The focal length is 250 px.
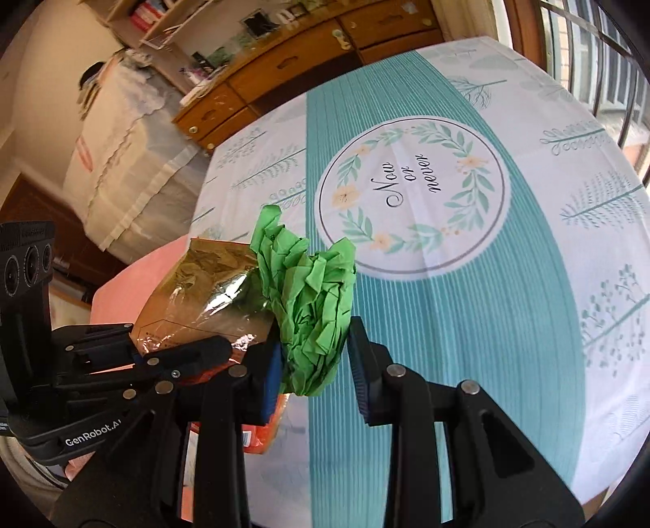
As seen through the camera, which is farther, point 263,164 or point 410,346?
point 263,164

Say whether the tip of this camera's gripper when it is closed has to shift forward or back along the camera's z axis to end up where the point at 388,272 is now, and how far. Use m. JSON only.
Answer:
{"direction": "forward", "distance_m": 0.062}

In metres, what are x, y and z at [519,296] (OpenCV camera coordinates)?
(0.141, 0.028, 0.131)

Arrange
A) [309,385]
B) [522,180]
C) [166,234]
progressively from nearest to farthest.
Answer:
[309,385] → [522,180] → [166,234]

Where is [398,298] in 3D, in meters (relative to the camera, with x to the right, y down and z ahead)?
(0.060, 0.032, 0.179)

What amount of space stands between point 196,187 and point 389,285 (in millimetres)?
1248

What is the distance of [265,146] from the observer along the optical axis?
380 mm

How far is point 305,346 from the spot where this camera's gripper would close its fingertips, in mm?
32

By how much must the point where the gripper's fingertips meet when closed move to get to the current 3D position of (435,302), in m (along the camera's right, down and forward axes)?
(0.083, -0.003, 0.034)

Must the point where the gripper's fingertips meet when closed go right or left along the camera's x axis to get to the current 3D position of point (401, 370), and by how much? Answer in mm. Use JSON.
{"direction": "right", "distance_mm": 27}

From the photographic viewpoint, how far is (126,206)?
1248 millimetres

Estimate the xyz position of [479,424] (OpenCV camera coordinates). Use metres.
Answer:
(0.045, 0.047, 0.046)

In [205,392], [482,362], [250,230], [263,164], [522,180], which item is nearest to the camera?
[205,392]

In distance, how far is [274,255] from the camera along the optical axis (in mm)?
115

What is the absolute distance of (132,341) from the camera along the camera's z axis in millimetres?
117

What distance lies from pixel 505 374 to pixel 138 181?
1.56 metres

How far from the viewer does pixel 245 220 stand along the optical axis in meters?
0.32

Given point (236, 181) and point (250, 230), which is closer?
point (250, 230)

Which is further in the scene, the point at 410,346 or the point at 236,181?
the point at 236,181

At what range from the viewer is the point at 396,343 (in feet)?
0.54

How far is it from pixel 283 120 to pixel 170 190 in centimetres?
109.1

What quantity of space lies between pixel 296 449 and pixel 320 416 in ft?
0.13

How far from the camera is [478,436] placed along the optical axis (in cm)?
4.3

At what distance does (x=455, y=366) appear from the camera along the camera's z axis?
5.40 inches

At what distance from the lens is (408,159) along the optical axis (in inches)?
8.85

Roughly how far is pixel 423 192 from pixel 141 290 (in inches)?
36.53

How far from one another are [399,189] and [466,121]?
121 mm
